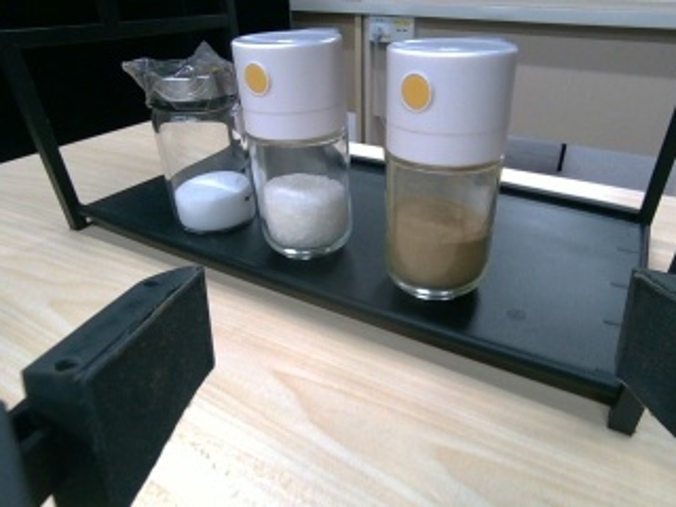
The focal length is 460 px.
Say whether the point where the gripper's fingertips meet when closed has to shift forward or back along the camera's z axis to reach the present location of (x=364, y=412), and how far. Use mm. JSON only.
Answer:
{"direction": "forward", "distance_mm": 95}

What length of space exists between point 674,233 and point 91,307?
41.4 cm

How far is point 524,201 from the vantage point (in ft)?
1.184

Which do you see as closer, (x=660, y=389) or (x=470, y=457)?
(x=660, y=389)

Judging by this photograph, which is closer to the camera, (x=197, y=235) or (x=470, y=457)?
(x=470, y=457)

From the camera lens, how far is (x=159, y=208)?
373mm

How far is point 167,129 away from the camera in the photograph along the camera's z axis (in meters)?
0.298

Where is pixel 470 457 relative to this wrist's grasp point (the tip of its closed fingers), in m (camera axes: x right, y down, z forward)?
(0.037, 0.077, 0.073)

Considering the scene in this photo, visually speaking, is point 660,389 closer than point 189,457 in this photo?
Yes

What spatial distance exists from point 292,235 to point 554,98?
1.441m

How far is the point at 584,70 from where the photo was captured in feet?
4.425

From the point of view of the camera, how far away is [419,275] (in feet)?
0.803

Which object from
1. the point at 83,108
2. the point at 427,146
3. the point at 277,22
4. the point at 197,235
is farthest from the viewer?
the point at 277,22

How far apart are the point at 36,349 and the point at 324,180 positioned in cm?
17.8

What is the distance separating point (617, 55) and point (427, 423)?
1.493 meters

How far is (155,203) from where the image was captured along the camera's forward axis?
0.380 meters

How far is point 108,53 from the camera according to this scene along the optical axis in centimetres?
92.7

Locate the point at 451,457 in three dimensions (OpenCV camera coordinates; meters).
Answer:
(0.047, 0.084, 0.185)

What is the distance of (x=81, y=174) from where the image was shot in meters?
0.473

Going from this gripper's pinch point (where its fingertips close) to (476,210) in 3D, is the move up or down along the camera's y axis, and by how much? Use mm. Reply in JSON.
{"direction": "up", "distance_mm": 28}

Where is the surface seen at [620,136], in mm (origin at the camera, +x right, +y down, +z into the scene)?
(892, -371, 1383)

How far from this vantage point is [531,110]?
148.3 cm

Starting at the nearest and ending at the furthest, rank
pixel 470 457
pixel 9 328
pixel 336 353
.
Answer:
pixel 470 457 < pixel 336 353 < pixel 9 328

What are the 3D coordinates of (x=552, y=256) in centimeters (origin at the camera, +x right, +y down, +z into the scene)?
(14.1, 0.2, 29.1)

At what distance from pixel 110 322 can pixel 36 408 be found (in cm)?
1.3

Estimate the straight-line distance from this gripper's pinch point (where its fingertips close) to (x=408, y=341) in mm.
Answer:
143

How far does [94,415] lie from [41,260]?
1.086 feet
